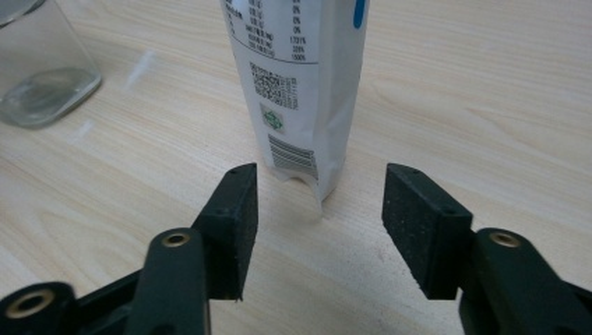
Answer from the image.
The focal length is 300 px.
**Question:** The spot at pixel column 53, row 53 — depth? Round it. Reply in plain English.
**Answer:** Roughly 19 cm from the viewpoint.

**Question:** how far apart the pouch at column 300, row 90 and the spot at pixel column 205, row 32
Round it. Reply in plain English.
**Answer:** My estimate is 22 cm.

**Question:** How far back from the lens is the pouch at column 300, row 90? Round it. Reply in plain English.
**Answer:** It's about 11 cm away.

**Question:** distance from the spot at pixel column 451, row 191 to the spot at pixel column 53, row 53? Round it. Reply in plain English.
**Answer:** About 26 cm, straight-line.

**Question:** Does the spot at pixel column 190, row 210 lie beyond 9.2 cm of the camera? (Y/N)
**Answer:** Y

